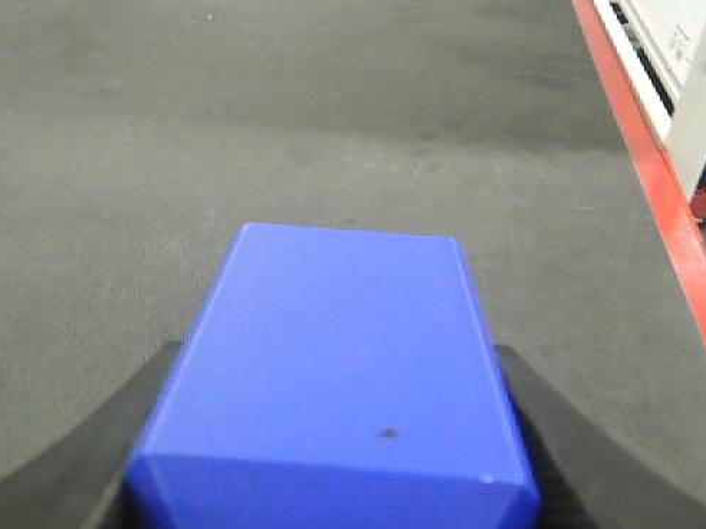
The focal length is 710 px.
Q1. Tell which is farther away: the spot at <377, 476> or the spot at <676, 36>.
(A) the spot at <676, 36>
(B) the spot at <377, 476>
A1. A

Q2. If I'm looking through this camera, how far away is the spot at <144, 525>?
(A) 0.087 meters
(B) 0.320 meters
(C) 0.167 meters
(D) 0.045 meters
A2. A

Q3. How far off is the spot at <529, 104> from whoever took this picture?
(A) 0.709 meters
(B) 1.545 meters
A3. A

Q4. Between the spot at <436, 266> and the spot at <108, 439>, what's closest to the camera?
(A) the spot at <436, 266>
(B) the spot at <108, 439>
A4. B

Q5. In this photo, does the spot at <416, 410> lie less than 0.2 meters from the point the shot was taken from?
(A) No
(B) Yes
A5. B

